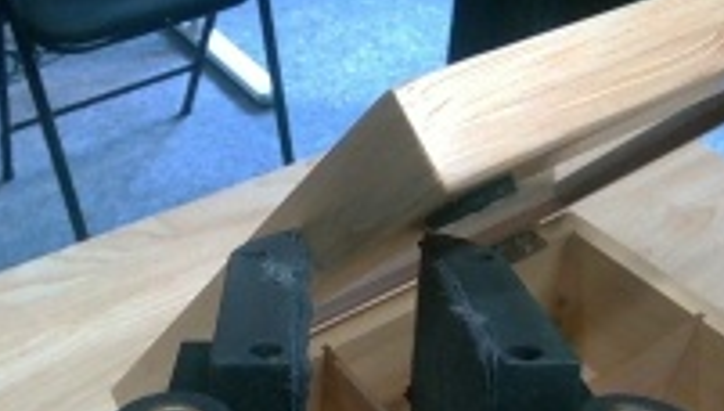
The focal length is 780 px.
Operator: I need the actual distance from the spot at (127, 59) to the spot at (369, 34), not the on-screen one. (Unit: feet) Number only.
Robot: 2.1
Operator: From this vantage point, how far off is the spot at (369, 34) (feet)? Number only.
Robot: 6.9
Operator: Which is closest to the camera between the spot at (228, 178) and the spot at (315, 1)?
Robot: spot at (228, 178)
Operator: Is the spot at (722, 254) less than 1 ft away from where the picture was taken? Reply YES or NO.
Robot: NO
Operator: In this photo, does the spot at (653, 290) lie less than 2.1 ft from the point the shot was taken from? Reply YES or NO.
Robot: YES
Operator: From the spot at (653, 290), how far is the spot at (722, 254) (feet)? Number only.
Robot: 0.5
